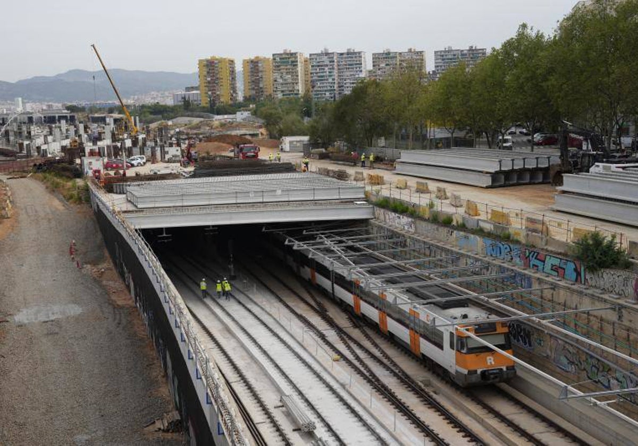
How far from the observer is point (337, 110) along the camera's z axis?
73.6 meters

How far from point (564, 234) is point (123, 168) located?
46176 millimetres

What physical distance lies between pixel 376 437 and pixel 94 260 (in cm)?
3141

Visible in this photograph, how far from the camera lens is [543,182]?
46.2 metres

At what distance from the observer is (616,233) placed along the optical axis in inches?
1124

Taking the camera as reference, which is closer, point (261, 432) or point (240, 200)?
point (261, 432)

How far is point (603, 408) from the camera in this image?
1850cm

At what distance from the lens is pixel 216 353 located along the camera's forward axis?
28.9 metres

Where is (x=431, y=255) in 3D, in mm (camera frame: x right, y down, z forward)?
(4966, 1444, 33875)

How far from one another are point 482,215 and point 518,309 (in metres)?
8.56

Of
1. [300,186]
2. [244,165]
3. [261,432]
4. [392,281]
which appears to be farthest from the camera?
[244,165]

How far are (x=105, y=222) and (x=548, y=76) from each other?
28.5 metres

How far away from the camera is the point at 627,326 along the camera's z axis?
21.6 m

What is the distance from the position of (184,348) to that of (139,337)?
12.2 m

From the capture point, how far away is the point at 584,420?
20.7m

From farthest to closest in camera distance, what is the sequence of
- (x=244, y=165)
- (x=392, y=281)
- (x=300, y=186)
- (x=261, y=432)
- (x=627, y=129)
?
(x=627, y=129), (x=244, y=165), (x=300, y=186), (x=392, y=281), (x=261, y=432)

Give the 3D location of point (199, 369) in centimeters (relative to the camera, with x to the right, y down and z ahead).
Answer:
(-287, 353, 1847)

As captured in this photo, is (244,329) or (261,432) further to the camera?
(244,329)

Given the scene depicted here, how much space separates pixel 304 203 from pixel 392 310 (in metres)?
14.3

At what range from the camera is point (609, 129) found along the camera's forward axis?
148 feet

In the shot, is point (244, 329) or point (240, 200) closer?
point (244, 329)

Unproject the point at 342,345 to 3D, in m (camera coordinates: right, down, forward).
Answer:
(0.90, 4.70, 29.28)

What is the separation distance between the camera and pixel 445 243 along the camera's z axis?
33219mm
